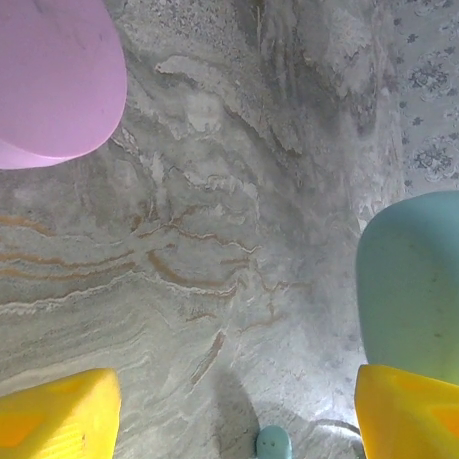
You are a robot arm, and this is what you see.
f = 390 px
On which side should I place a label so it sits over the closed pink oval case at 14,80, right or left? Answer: left
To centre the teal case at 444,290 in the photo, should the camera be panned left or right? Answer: right
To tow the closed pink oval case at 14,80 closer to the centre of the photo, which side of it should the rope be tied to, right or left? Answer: right
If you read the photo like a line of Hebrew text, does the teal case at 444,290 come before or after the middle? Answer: before
